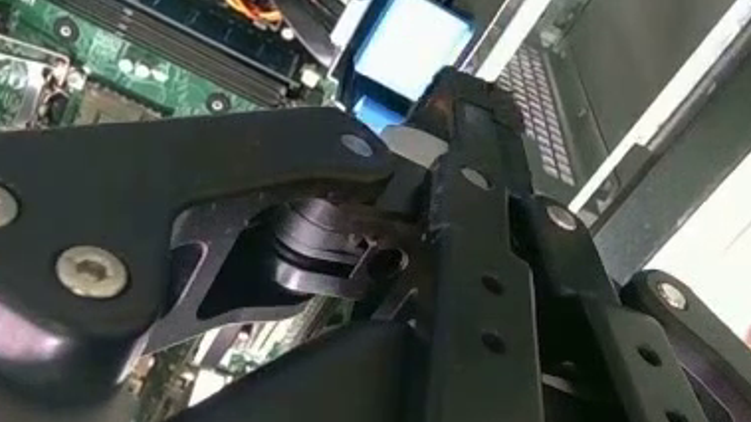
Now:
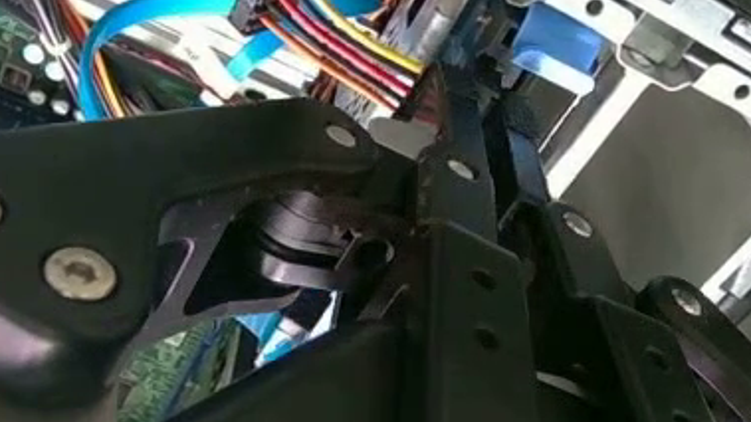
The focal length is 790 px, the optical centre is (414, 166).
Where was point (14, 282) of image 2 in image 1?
on the gripper
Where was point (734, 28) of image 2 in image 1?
out of view
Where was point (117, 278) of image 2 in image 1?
on the gripper
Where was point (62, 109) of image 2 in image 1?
out of view
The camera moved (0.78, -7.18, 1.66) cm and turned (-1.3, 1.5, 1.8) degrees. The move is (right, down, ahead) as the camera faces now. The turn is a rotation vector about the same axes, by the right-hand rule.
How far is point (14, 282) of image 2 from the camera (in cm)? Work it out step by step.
Match in image 1: it moves with the camera, so can't triangulate
Estimated depth ≈ 6.6 cm
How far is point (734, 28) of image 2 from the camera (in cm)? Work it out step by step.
Match in image 1: out of view, so can't triangulate
Estimated depth ≈ 13.5 cm
